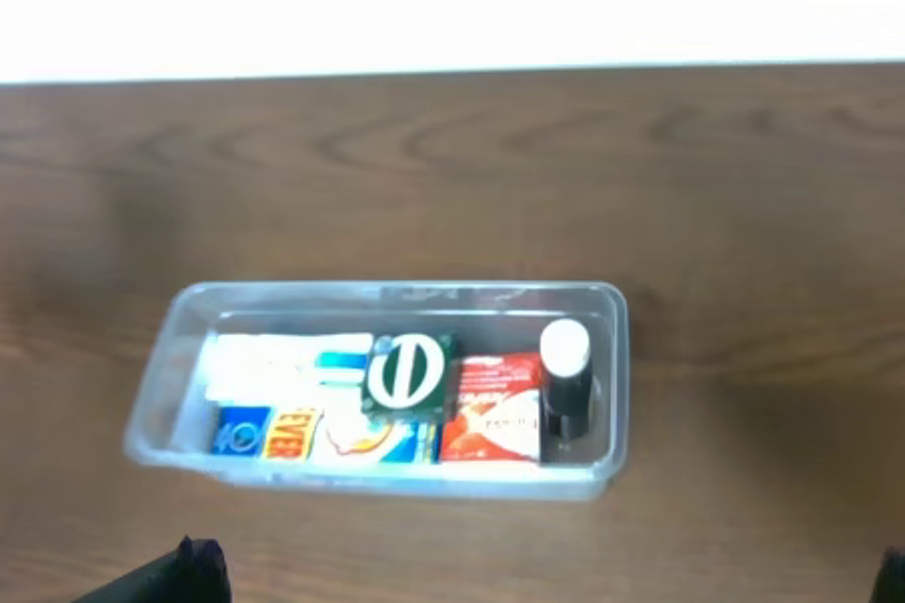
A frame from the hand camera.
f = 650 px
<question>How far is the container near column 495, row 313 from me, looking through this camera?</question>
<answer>about 18.4 inches</answer>
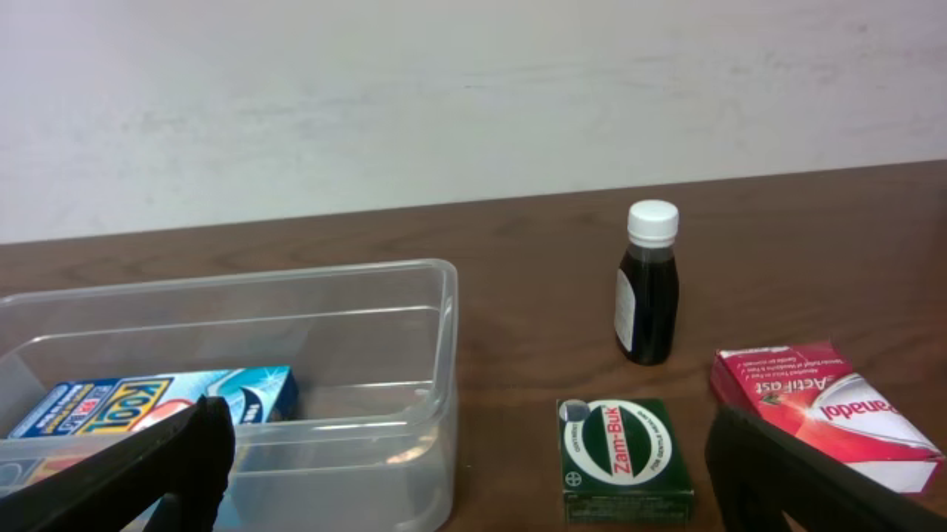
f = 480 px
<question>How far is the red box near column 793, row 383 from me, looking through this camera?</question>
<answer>about 10.5 inches</answer>
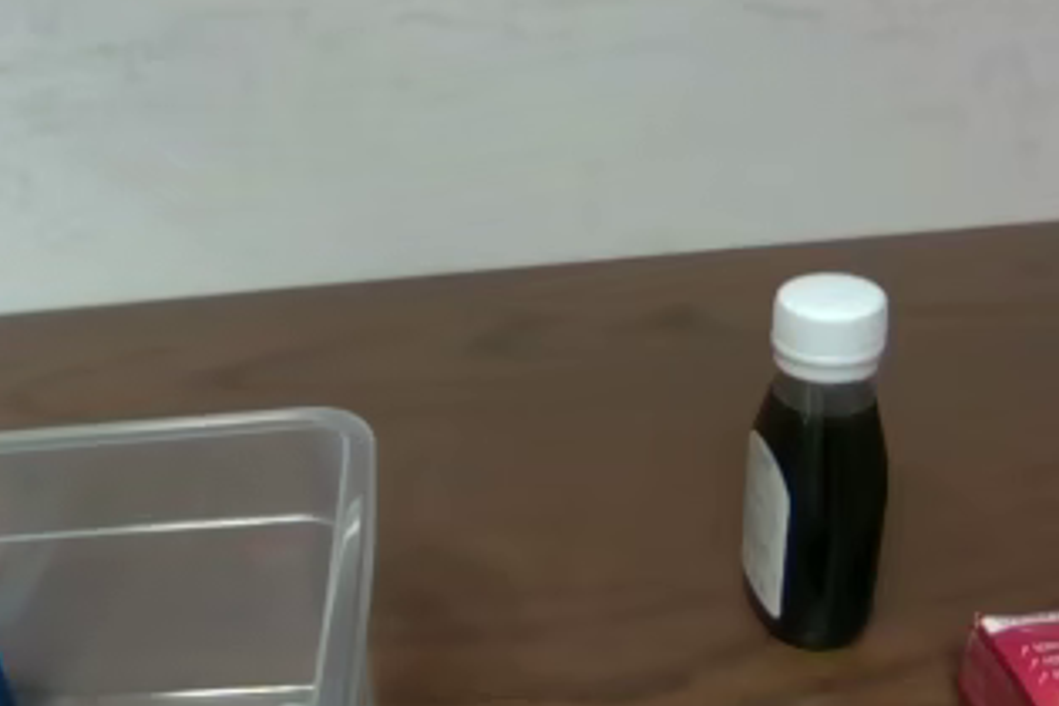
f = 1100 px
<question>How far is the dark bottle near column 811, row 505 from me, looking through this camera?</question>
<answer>about 12.3 inches</answer>
